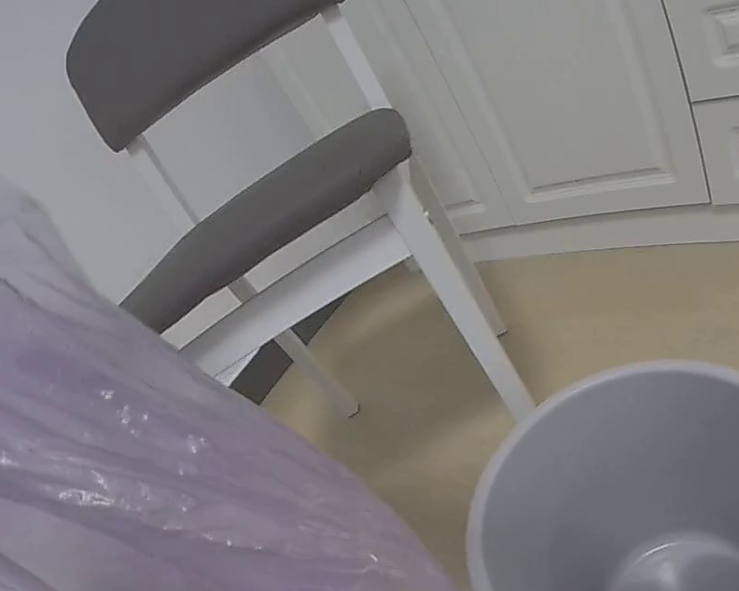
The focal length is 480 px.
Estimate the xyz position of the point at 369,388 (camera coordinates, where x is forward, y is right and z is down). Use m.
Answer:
(0.988, -0.004, 0.183)

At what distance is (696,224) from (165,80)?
0.857 m

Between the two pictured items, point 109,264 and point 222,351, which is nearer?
point 222,351

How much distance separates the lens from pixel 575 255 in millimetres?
950

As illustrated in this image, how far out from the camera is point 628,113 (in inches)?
27.57

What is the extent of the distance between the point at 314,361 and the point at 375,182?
57.2 centimetres

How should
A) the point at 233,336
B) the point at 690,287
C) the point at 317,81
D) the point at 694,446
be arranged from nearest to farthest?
the point at 694,446, the point at 233,336, the point at 690,287, the point at 317,81

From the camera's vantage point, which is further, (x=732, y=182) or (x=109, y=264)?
(x=109, y=264)

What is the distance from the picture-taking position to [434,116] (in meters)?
0.949

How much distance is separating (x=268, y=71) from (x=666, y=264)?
0.956 meters

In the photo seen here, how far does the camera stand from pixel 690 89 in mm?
608

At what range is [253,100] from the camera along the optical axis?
1179 millimetres

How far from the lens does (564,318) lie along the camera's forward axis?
80.0cm

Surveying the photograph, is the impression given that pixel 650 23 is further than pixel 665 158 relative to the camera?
No

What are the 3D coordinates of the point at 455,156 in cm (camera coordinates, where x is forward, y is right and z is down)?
(98.1, 16.0, -28.1)

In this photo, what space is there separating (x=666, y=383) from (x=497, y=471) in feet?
0.455

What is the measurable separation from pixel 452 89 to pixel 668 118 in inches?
15.14

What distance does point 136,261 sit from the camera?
3.660 feet

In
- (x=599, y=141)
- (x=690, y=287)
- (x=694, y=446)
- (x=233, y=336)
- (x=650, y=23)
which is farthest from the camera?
(x=599, y=141)

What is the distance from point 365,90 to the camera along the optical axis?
69.6 cm

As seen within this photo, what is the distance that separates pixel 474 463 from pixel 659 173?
1.859ft

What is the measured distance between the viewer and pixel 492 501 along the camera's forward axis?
0.987 ft

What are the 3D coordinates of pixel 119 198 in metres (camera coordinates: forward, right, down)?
(1.099, -0.553, -0.230)
